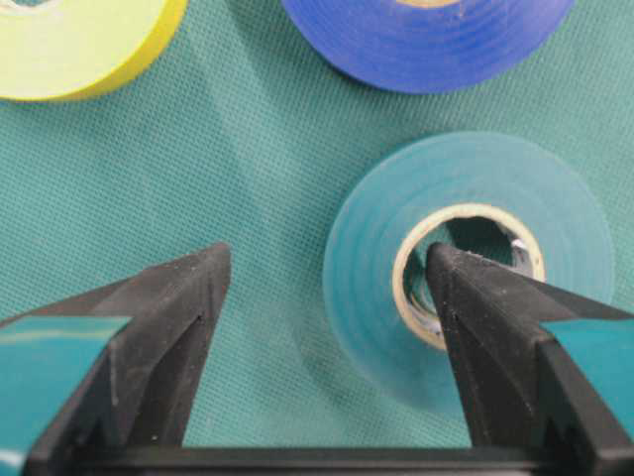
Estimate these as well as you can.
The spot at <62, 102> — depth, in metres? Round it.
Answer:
0.17 m
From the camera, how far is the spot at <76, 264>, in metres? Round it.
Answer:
0.18 m
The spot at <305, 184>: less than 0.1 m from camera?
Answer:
no
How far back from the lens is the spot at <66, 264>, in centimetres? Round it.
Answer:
18 cm
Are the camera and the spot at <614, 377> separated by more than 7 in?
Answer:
no
